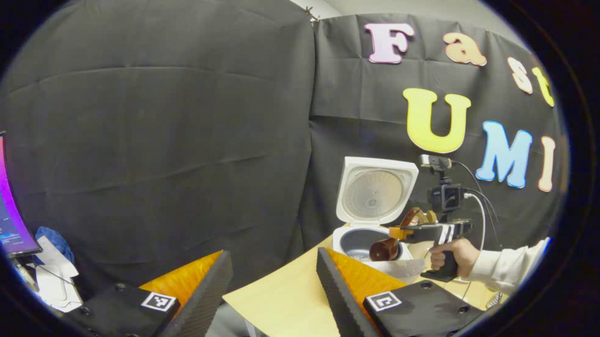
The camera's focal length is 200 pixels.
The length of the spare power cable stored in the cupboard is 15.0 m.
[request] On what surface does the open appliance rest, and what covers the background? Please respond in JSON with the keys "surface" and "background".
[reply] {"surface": "light-coloured table", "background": "black fabric"}
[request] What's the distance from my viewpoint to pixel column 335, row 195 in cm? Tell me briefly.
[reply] Around 115.3 centimetres.
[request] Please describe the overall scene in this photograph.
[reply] Two dark gripper jaws with orange inner parts and black-and-white markers extend into the foreground of a wide-angle view. Beyond them, a white appliance with its lid open stands on a light-coloured table, and a hand at the right holds a device beside it. Black fabric covers the background, with colourful letters attached at the upper right.
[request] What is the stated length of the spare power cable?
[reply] 15.0 m
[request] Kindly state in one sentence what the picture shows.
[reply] The picture shows a wide-angle view past two gripper jaws towards an open white rice cooker, with a person's hand holding a handheld device next to it.
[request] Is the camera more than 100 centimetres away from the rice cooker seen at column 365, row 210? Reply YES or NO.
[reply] NO.
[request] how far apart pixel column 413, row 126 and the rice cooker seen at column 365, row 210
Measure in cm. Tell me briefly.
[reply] roughly 58.4 centimetres
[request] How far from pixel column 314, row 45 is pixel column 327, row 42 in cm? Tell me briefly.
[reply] Looks like 10.3 centimetres.
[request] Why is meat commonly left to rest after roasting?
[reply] Resting allows the meat to retain more of its juices when it is carved.
